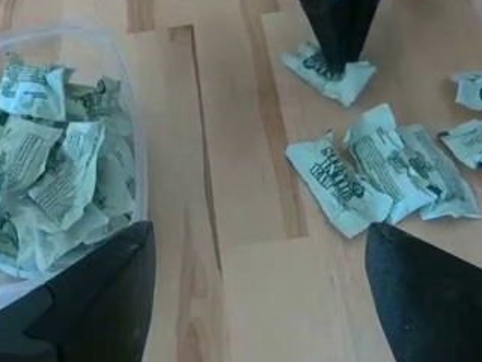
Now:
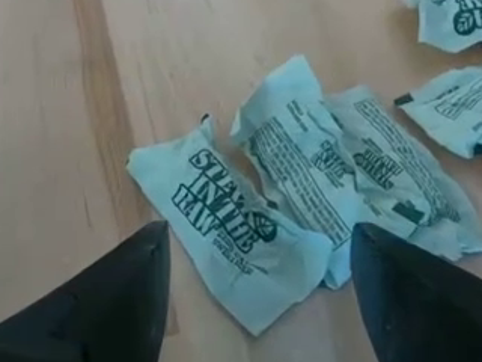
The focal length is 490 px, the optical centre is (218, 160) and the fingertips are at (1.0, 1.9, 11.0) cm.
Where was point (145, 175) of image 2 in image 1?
[295, 157]
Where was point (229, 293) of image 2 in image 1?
[336, 218]
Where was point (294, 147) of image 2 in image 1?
[377, 151]
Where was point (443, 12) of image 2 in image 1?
[474, 86]
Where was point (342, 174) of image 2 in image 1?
[402, 167]
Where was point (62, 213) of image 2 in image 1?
[249, 172]
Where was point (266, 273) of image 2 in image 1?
[357, 211]
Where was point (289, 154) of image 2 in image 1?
[374, 155]
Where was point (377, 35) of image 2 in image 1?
[433, 95]
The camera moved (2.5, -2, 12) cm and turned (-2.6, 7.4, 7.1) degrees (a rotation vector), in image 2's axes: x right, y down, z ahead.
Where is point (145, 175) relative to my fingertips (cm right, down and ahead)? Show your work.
In image 1: (295, 157)
Lens distortion: small
Corrected for the turn = (295, 157) rotated by (2.6, -7.4, -7.1) degrees = (229, 129)
Disparity in x = 229 − 145 = 84 px
Pixels from centre = 229 − 218 = 11 px
Depth = (focal length × move right − pixels from centre × move ahead) ÷ disparity = (490 × 2.5 − 11 × 12) ÷ 84 = (1225 − 132) ÷ 84 = 1093 ÷ 84 = 13.0 cm
Right of the camera = (x − centre x) × depth ÷ focal length = (145 − 218) × 13.0 ÷ 490 = -1.9 cm
Down from the camera = (y − centre y) × depth ÷ focal length = (175 − 160) × 13.0 ÷ 490 = 0.4 cm
From the fingertips = (right, down, depth) − fingertips = (-1.9, 0.4, 13.0) − (1.0, 1.9, 11.0) = (-2.9, -1.5, 2.0) cm
Is that point where the fingertips would close? no
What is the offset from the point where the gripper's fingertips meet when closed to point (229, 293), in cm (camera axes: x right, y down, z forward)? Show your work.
In image 1: (336, 218)
Lens distortion: small
Corrected for the turn = (336, 218) rotated by (2.6, -7.4, -7.1) degrees = (275, 184)
Disparity in y = 184 − 293 = -109 px
Pixels from centre = 184 − 160 = 24 px
Depth = (focal length × move down − pixels from centre × move ahead) ÷ disparity = (490 × (-2) − 24 × 12) ÷ (-109) = (-980 − 288) ÷ (-109) = -1268 ÷ (-109) = 11.6 cm
Right of the camera = (x − centre x) × depth ÷ focal length = (229 − 218) × 11.6 ÷ 490 = 0.3 cm
Down from the camera = (y − centre y) × depth ÷ focal length = (293 − 160) × 11.6 ÷ 490 = 3.1 cm
From the fingertips = (right, down, depth) − fingertips = (0.3, 3.1, 11.6) − (1.0, 1.9, 11.0) = (-0.7, 1.2, 0.6) cm
Is that point where the fingertips would close? maybe
